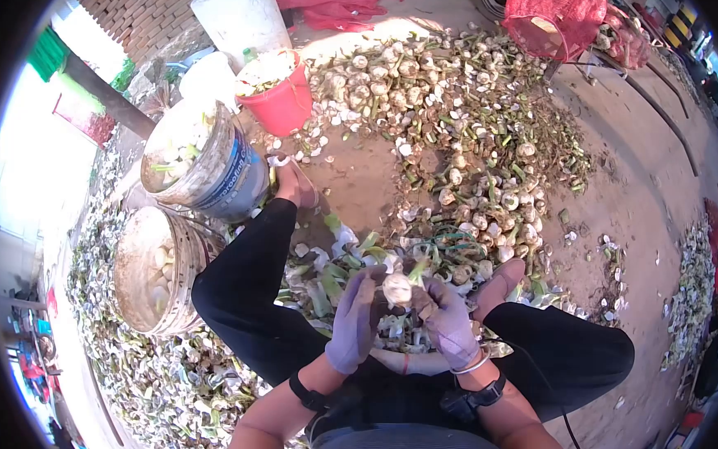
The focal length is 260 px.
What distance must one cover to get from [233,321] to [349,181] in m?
0.555

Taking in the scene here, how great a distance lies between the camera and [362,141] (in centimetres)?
84.2

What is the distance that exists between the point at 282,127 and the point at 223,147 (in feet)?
1.219

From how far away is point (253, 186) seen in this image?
0.740 metres

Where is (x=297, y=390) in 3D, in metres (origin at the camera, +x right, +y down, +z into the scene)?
(-0.095, 0.244, 0.311)

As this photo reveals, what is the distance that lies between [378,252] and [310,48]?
1.096m

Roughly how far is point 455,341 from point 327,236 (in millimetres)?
539

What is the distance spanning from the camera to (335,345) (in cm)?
31.8

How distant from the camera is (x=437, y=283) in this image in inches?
12.91

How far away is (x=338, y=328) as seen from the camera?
32.4 centimetres

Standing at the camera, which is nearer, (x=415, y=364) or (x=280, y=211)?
(x=415, y=364)

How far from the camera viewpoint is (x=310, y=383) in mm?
306

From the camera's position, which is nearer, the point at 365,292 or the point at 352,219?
the point at 365,292

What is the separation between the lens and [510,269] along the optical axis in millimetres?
647

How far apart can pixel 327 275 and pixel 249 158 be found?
1.343ft

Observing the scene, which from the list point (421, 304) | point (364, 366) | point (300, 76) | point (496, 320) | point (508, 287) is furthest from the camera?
point (300, 76)

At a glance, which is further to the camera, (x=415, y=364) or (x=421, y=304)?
(x=415, y=364)

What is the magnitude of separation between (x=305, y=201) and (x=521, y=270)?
695 mm

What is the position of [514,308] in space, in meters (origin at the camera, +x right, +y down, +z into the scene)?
(0.390, 0.212, 0.531)

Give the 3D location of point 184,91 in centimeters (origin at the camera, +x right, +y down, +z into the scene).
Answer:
(-73.4, -55.0, 76.1)

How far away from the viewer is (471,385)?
28.6 centimetres

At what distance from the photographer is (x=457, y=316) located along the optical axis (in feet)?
0.986

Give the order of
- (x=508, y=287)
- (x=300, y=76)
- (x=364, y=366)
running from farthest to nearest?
(x=300, y=76) → (x=508, y=287) → (x=364, y=366)
